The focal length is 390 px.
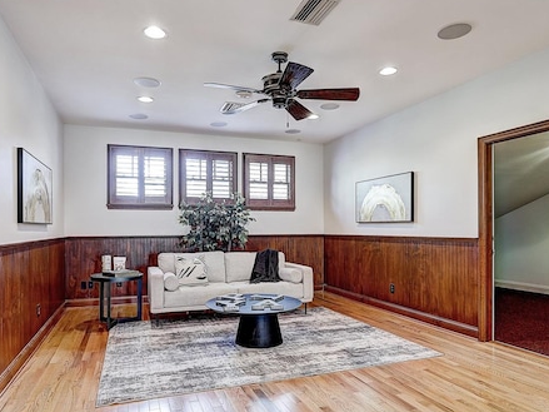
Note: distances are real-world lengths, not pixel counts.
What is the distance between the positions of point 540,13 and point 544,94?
0.89m

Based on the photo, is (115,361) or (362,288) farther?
(362,288)

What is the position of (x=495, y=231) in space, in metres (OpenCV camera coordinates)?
(4.21, 0.49, 7.59)

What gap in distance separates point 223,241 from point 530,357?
13.9 feet

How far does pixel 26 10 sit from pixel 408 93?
3904 millimetres

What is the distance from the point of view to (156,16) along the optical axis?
9.90 feet

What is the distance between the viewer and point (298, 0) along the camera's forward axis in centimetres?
284

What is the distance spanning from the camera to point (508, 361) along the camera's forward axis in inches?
139

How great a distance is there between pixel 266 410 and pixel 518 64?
12.8 feet

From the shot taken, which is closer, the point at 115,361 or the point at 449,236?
the point at 115,361

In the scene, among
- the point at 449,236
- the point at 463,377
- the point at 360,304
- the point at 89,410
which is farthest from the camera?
the point at 360,304

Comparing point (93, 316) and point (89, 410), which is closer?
point (89, 410)

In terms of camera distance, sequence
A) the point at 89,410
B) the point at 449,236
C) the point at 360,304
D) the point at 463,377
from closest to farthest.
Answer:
the point at 89,410 < the point at 463,377 < the point at 449,236 < the point at 360,304

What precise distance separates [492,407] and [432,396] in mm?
374

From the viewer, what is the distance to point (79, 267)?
19.4ft

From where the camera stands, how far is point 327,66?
4002mm

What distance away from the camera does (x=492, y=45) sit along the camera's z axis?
3608mm

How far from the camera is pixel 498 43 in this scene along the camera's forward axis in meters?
3.56

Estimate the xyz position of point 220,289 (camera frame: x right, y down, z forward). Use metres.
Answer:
(-0.70, 1.10, 5.04)

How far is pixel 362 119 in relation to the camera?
19.4ft

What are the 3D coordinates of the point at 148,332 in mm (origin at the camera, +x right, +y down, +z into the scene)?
(-1472, 1475, 4454)

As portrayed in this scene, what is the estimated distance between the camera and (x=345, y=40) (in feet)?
11.3

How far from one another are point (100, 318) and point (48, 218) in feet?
4.86
